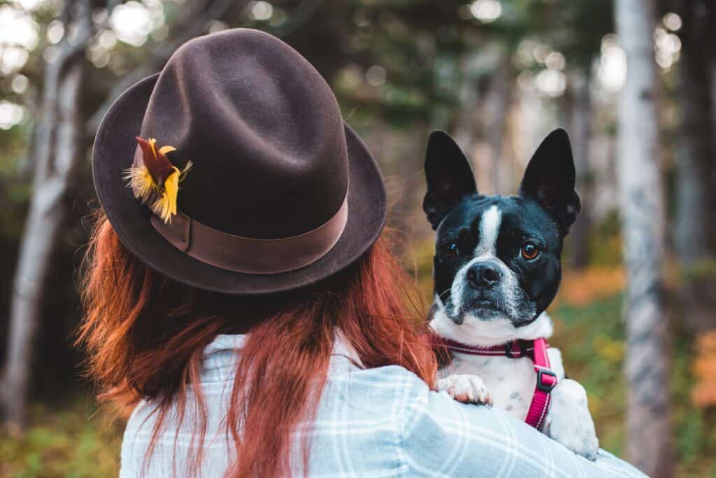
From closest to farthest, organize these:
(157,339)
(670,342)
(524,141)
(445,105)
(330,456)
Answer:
(330,456) → (157,339) → (670,342) → (445,105) → (524,141)

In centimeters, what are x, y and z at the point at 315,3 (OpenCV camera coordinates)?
(-64, -355, 944)

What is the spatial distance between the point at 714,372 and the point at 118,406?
23.2 feet

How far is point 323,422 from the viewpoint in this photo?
128 centimetres

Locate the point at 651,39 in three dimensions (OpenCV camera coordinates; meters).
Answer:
(2.33, -1.58, 4.95)

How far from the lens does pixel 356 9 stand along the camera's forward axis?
397 inches

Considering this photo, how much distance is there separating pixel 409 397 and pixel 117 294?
0.74 meters

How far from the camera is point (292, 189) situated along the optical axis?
1.35m

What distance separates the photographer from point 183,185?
1349 mm

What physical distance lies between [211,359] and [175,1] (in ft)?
37.9

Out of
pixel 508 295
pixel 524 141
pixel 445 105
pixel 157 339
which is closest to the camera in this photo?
pixel 157 339

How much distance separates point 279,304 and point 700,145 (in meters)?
10.2

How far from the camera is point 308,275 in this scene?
1.40 m

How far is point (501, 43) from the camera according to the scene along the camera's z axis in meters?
11.9

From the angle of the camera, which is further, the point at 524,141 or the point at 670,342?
the point at 524,141

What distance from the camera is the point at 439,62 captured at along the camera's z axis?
48.8ft

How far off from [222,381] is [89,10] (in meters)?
6.90

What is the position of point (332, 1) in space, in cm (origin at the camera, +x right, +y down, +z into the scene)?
(-40, -370, 973)

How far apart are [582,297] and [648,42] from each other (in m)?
8.23

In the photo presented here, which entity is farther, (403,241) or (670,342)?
(670,342)

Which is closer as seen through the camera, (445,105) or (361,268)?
(361,268)

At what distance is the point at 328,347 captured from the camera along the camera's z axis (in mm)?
1346

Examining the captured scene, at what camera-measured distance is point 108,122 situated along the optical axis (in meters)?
1.59
